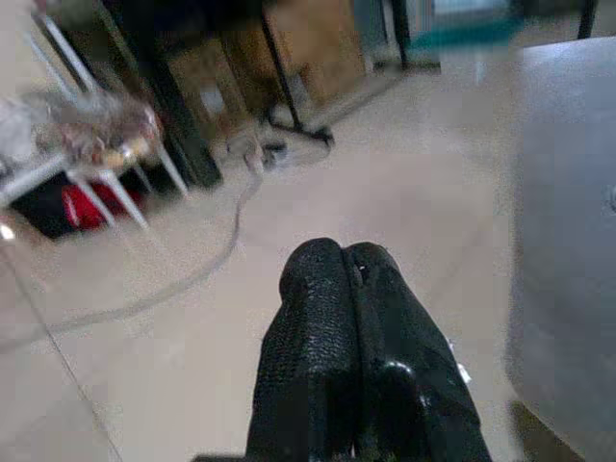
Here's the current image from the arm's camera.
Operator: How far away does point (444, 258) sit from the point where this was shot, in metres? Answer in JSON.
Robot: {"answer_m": 0.869}
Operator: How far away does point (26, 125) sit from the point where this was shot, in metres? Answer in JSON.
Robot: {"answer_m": 1.314}
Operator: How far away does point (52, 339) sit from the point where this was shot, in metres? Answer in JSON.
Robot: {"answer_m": 1.038}
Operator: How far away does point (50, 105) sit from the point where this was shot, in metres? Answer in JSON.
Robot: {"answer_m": 1.155}
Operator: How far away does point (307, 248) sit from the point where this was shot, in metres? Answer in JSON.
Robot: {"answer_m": 0.088}
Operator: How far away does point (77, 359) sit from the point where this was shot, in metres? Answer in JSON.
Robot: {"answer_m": 0.961}
